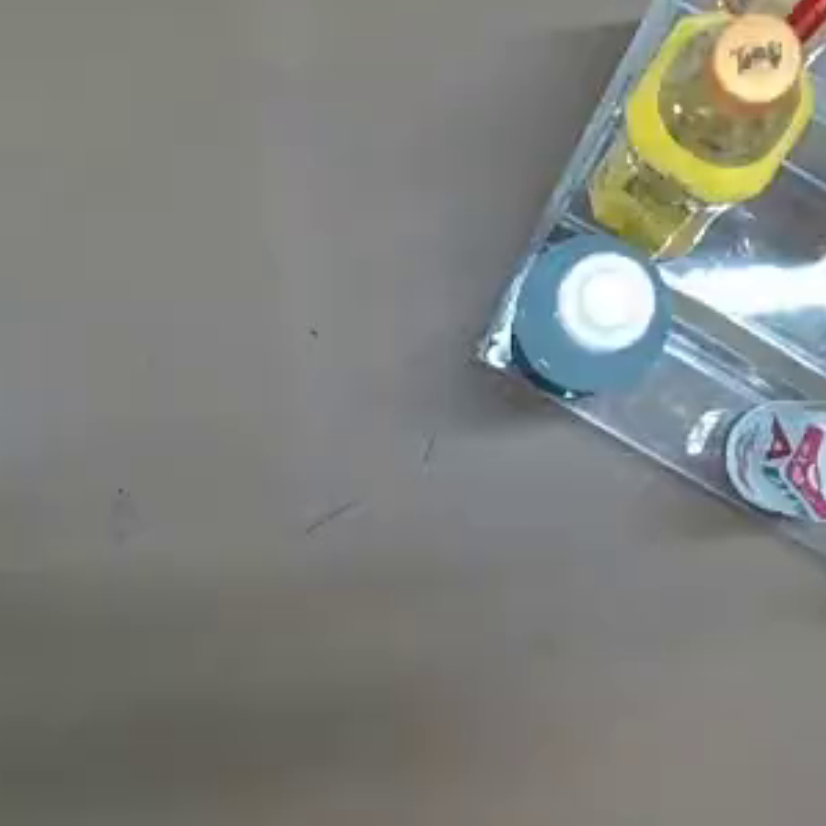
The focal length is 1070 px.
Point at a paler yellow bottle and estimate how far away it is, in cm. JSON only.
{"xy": [719, 106], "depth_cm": 35.0}
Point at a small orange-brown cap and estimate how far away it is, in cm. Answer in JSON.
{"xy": [755, 59], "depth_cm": 33.8}
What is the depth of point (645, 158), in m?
0.399
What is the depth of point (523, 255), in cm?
64.5
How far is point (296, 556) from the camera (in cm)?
66.1
